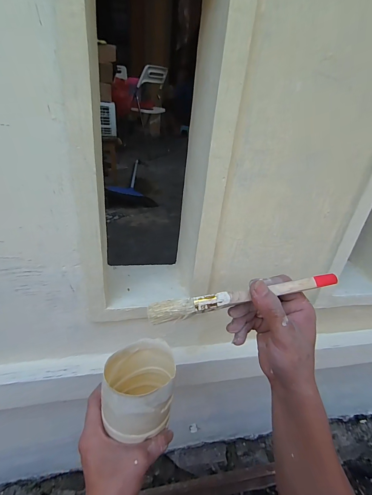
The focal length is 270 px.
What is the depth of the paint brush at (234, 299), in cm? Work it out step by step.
Opposite edges: (147, 315), (338, 282)
Physical size across the line of sight: about 18.8 cm
Size in pixels = sqrt((338 - 147)^2 + (315 - 282)^2) = 194 px
Depth = focal length * physical size / size in pixels = 270 * 18.8 / 194 = 26.2 cm
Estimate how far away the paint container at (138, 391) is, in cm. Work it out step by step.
Opposite edges: (138, 340), (138, 443)
Physical size across the line of sight: about 12.6 cm
Size in pixels = 443 - 340 = 103 px
Depth = focal length * physical size / size in pixels = 270 * 12.6 / 103 = 33.0 cm
